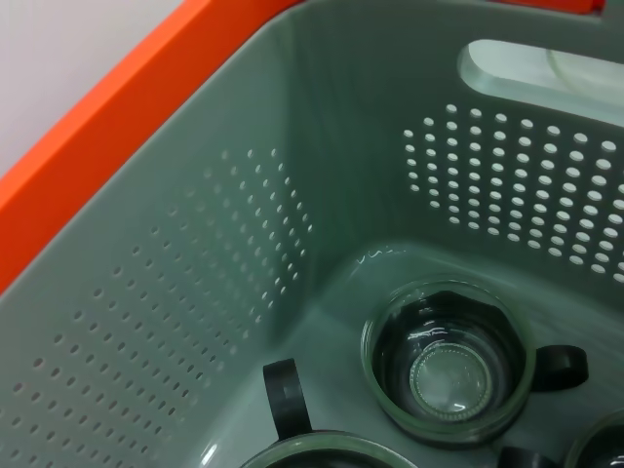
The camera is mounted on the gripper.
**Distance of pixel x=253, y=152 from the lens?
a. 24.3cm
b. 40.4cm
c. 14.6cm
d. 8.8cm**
a

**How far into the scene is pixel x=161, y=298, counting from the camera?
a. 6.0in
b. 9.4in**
b

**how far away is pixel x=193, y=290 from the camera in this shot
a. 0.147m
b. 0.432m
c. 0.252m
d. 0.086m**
c

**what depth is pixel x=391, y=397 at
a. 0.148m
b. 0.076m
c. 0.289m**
c

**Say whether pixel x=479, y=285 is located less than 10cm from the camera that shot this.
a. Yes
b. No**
b

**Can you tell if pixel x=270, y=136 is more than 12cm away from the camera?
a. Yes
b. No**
a

